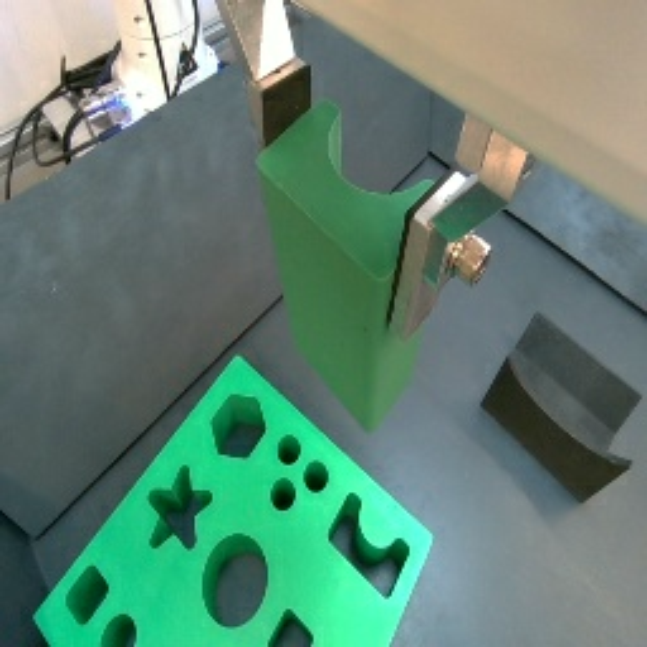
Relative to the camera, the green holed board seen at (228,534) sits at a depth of 331 mm.
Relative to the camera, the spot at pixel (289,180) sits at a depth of 136 mm.
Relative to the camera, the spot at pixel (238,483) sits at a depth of 350 mm.
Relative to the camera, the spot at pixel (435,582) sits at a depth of 361 mm.
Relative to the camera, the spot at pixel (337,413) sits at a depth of 436 mm.
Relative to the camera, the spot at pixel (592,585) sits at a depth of 361 mm.
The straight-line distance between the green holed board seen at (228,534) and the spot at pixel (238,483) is 33 mm.
